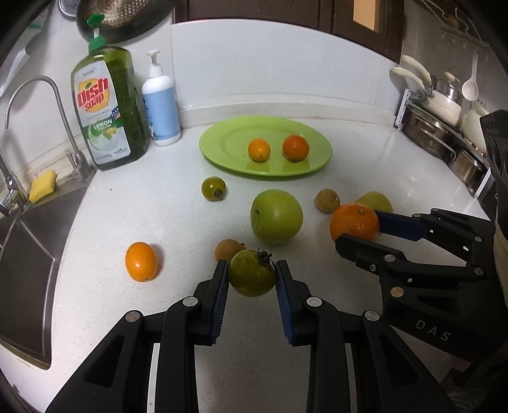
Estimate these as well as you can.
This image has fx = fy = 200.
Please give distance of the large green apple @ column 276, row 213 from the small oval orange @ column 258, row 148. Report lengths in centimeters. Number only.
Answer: 13.7
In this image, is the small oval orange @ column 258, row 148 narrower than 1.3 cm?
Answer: No
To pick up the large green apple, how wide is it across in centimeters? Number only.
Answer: 4.7
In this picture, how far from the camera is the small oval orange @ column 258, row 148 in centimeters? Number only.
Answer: 26.1
